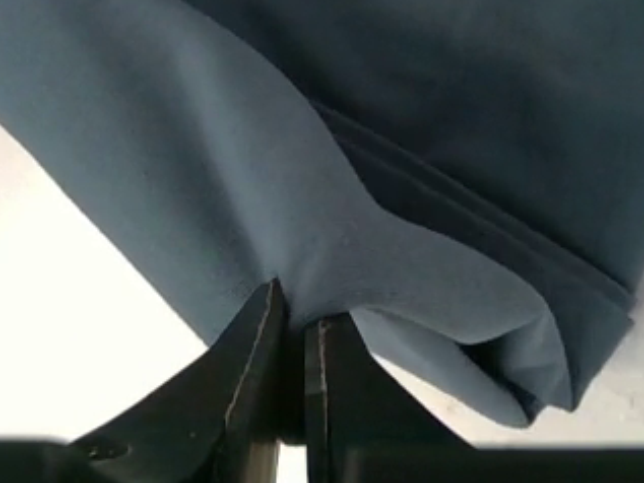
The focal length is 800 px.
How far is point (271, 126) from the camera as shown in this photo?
0.549 feet

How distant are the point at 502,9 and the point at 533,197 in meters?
0.059

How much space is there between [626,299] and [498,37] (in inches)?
3.50

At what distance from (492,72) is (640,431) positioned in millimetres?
125

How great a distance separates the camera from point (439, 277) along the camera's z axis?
16.8cm

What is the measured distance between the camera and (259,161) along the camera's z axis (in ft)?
0.533

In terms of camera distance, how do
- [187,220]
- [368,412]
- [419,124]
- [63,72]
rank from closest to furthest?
[368,412]
[187,220]
[63,72]
[419,124]

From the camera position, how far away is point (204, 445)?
74 mm

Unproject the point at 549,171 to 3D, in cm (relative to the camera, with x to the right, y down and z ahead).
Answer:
(7.0, -2.2, 24.4)

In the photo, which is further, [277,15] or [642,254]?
[277,15]

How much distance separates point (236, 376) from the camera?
0.096 metres

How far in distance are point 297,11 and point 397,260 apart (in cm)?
16.6

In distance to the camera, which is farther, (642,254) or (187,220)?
(642,254)

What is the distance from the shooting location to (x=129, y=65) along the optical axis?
19.1 centimetres

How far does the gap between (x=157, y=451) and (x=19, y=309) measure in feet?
1.630

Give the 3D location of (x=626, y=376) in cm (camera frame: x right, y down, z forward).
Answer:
(9.7, 4.3, 25.3)

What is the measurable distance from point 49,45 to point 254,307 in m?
0.114

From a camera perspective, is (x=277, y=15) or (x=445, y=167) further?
(x=277, y=15)

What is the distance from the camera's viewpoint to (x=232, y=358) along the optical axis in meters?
0.102

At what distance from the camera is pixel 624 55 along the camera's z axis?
8.62 inches

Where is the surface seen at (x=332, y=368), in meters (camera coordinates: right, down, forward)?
(0.001, 0.016, 0.099)

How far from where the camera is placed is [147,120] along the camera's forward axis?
185 mm

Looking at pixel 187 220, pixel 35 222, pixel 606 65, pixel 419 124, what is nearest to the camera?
pixel 187 220
